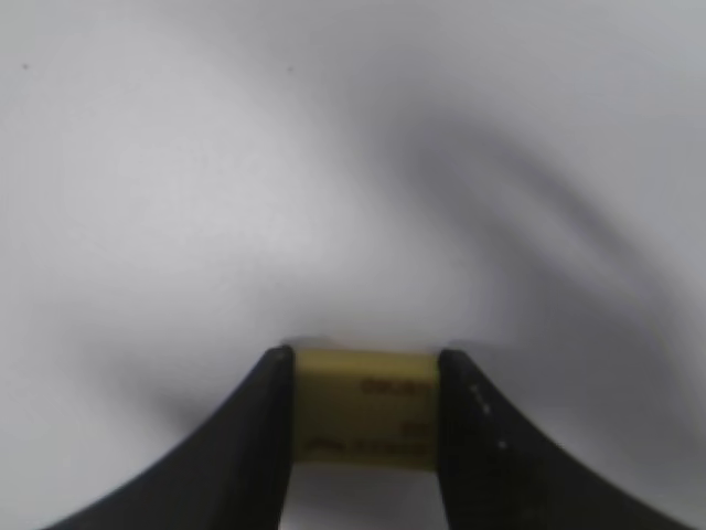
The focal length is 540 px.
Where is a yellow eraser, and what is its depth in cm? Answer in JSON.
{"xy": [366, 406], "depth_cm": 11.2}
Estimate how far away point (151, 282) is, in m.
0.12
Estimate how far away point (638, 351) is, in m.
0.12
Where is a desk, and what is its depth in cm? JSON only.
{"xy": [221, 167], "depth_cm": 11.2}
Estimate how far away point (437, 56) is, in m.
0.11
